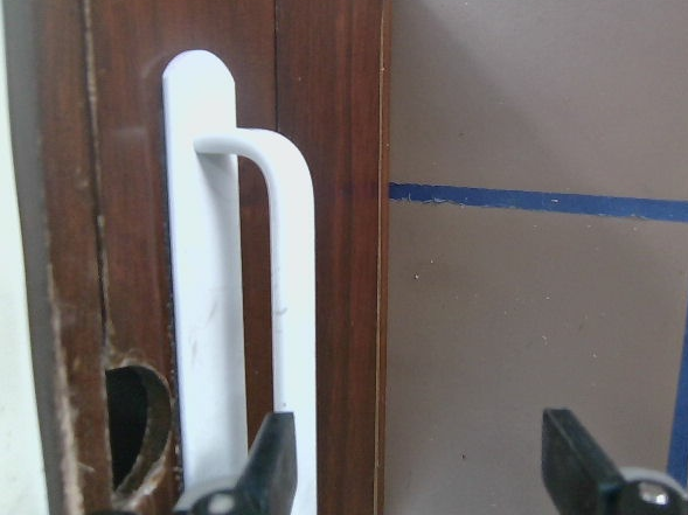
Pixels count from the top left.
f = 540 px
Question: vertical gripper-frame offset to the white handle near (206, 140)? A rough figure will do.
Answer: 3 in up.

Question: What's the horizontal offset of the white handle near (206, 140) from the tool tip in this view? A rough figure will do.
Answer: 2 in to the left.

